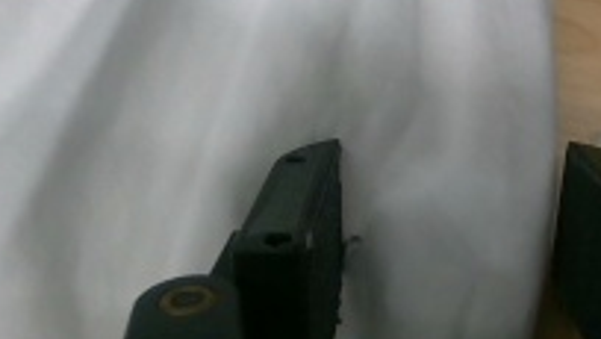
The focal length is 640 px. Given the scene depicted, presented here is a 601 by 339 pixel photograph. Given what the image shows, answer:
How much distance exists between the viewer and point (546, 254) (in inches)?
3.64

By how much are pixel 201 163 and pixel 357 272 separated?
30mm

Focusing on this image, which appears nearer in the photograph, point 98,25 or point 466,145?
point 466,145

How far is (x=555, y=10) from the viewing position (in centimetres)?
12.8

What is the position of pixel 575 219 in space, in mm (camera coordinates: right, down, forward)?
(39, 7, 87)

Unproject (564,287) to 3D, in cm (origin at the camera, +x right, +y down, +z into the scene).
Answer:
(3.9, 1.8, 9.1)

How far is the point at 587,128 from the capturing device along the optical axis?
0.118 m

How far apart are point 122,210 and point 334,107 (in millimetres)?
37

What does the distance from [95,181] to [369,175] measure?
4.7 cm

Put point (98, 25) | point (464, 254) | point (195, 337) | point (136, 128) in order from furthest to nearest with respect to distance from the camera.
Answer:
point (98, 25)
point (136, 128)
point (464, 254)
point (195, 337)

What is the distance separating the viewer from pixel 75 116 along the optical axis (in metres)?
0.130

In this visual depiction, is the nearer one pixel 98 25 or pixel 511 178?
pixel 511 178

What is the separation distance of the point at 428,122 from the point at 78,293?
59 millimetres

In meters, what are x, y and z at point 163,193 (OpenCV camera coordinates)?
(-0.021, 0.004, 0.104)

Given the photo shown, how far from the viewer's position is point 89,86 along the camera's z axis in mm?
130

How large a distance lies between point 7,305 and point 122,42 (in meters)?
0.052

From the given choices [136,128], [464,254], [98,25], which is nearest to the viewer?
[464,254]

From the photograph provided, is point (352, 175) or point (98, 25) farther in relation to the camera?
point (98, 25)

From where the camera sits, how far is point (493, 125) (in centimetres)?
9.7

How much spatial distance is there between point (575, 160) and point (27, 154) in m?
0.099

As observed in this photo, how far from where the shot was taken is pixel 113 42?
126mm

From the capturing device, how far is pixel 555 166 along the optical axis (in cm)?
9.6

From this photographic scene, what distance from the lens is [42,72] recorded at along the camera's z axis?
0.445 ft
